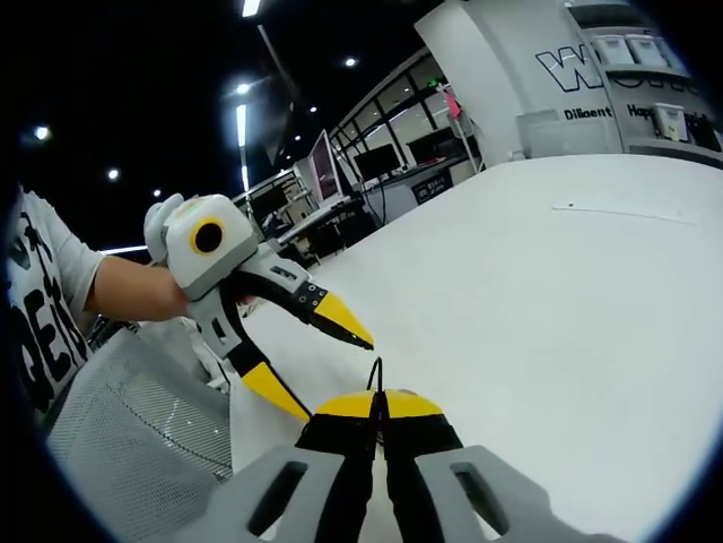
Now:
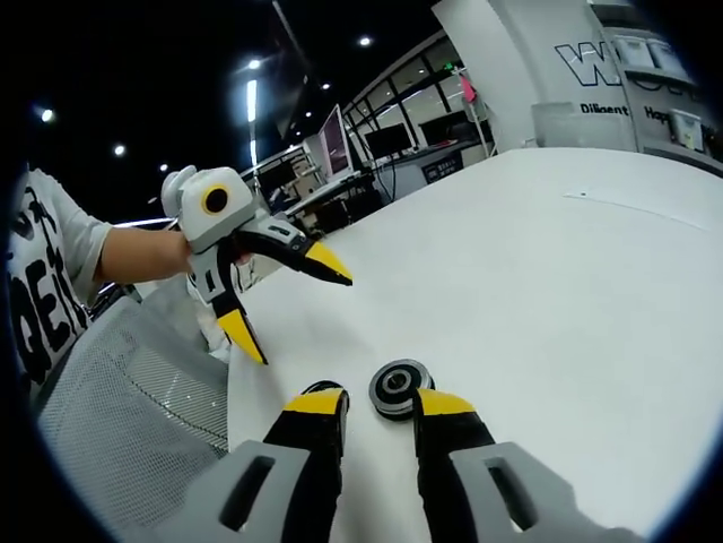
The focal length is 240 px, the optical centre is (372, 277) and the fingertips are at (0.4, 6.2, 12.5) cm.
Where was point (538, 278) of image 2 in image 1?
[527, 297]
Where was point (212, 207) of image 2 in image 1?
[204, 246]
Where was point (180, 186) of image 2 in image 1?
[164, 220]
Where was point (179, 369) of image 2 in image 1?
[179, 397]
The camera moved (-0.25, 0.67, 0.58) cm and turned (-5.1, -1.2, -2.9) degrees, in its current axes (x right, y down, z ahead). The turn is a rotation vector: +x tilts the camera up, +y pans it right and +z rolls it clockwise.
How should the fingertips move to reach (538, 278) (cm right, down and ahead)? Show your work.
Match in image 1: (527, 297)
Lens distortion: too large to triangulate
Depth by eye ≈ 18.7 cm
Right of the camera ≈ 15.6 cm
Down from the camera ≈ 0.1 cm
Offset = (right, down, depth) - fingertips = (15.6, 0.1, 18.7) - (0.4, 6.2, 12.5) = (15.2, -6.1, 6.2) cm
Is that point where the fingertips would close? no
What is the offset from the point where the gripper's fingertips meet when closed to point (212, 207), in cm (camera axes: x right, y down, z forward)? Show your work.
Match in image 1: (204, 246)
Lens distortion: too large to triangulate
Depth by eye ≈ 17.4 cm
Right of the camera ≈ -14.3 cm
Down from the camera ≈ -6.3 cm
Offset = (right, down, depth) - fingertips = (-14.3, -6.3, 17.4) - (0.4, 6.2, 12.5) = (-14.7, -12.5, 4.9) cm
Is that point where the fingertips would close? no
